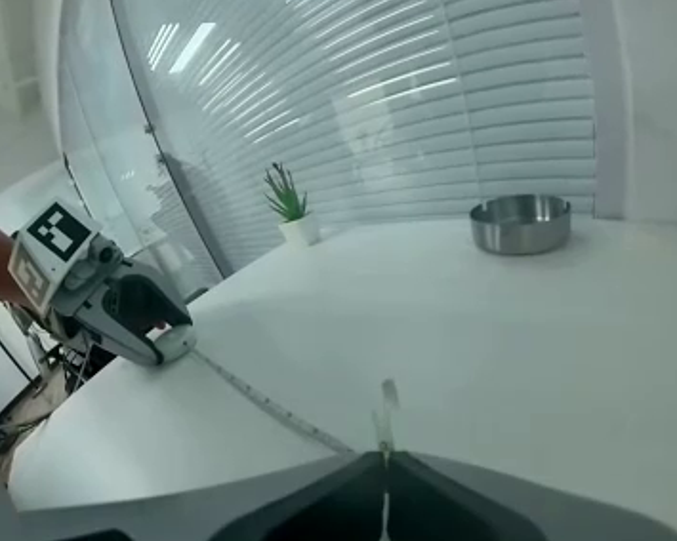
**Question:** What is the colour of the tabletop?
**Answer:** White

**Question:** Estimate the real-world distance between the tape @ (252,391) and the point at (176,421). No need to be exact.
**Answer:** Roughly 0.07m in a straight line.

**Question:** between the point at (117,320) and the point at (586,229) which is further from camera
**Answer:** I'd go with the point at (117,320).

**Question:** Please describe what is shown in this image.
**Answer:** A white table beside a window with blinds holds a small potted plant and a round metal container, while a gripper at the left holds a white object from which a measuring tape extends.

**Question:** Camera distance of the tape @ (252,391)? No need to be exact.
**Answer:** Depth: 0.19m.

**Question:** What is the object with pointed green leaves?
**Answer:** It is a small potted plant.

